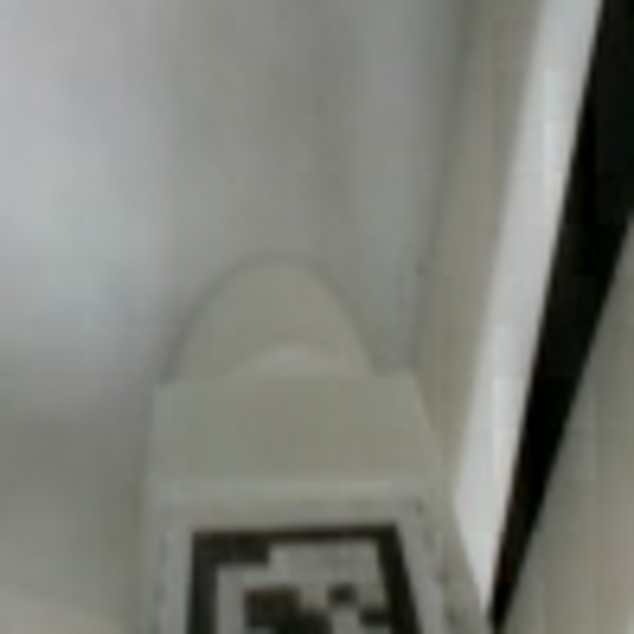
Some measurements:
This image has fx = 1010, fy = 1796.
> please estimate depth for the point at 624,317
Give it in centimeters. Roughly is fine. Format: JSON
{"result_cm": 15}
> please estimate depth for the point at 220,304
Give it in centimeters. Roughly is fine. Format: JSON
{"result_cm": 14}
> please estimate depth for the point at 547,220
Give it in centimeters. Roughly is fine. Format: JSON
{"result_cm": 12}
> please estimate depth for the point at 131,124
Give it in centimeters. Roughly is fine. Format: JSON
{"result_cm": 14}
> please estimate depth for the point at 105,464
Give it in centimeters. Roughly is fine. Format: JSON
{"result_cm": 15}
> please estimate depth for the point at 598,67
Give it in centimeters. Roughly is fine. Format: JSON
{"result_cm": 15}
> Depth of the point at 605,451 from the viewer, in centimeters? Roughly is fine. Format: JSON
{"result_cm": 14}
